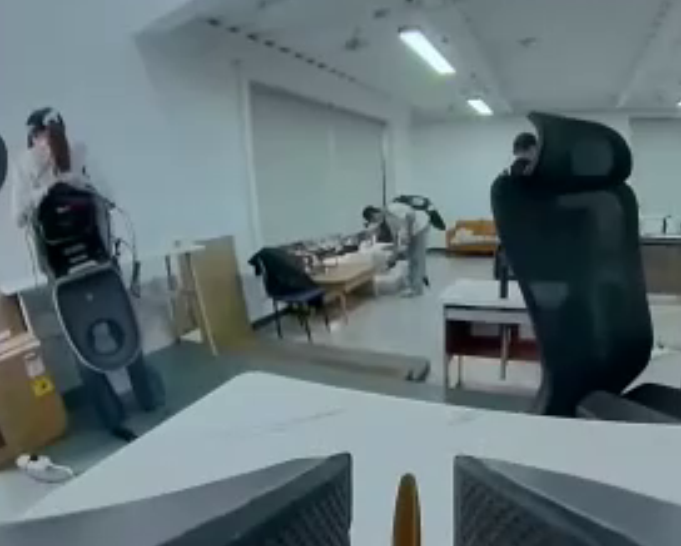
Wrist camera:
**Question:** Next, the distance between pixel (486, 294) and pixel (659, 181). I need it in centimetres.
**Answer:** 522.1 centimetres

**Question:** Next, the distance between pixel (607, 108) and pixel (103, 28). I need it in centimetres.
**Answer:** 624.4 centimetres

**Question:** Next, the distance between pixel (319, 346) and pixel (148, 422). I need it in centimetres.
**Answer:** 122.2 centimetres

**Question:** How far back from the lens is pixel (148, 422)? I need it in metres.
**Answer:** 1.821 metres

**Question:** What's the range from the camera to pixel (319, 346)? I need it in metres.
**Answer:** 2.671 metres

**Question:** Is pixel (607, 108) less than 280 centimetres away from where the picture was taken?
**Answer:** no

